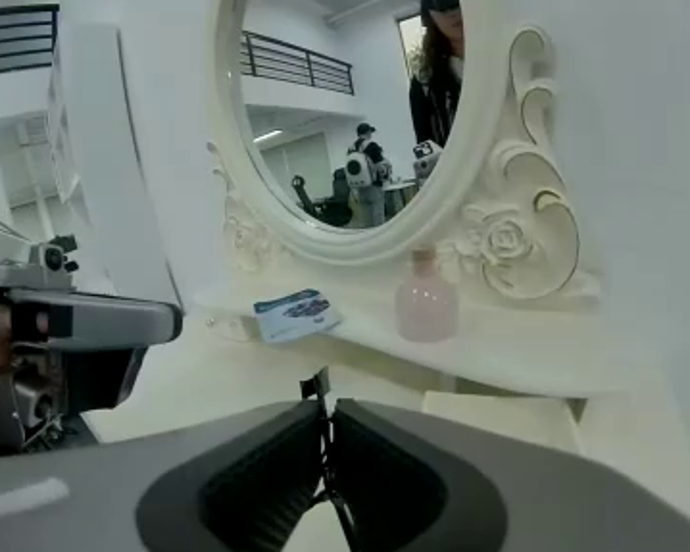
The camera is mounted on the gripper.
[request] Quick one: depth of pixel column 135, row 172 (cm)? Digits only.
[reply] 97.6
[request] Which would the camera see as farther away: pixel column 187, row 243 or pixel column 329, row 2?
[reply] pixel column 187, row 243
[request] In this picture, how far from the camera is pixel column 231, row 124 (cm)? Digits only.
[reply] 52.2
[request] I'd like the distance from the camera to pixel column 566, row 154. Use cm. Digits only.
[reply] 25.9
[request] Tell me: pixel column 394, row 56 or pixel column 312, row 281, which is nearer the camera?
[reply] pixel column 394, row 56
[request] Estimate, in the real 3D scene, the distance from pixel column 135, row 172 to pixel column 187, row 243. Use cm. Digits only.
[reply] 43.3
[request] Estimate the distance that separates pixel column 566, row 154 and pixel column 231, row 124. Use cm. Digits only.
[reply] 57.0
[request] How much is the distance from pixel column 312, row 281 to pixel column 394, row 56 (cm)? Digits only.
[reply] 39.2
